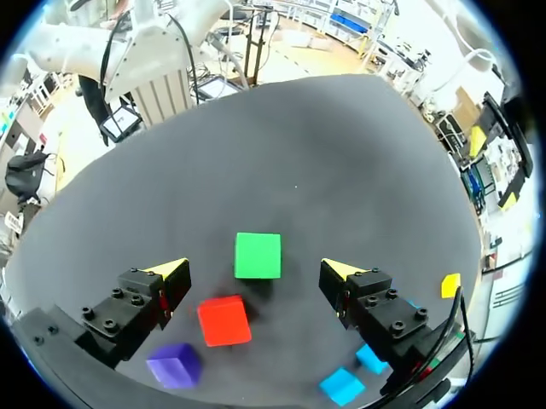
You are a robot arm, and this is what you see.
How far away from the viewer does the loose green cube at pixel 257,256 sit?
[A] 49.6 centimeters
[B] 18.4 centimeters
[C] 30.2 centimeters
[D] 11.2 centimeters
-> D
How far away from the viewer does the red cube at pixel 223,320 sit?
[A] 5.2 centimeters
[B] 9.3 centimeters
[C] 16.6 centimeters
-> B
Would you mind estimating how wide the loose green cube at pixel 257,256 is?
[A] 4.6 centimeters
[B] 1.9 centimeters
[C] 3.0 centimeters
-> C
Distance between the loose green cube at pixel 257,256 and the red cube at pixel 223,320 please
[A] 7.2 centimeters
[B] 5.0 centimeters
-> B
